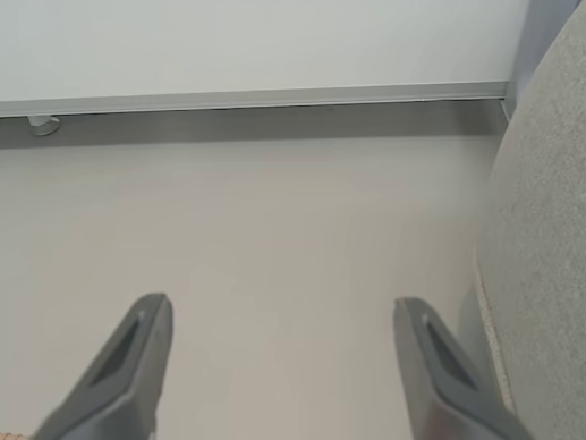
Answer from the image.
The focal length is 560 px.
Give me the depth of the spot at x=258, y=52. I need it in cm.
57.5
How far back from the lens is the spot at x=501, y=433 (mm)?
75
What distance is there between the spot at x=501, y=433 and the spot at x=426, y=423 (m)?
0.013
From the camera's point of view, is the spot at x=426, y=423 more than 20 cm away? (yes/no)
no
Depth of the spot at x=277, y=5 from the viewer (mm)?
542
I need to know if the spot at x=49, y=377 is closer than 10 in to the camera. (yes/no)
no
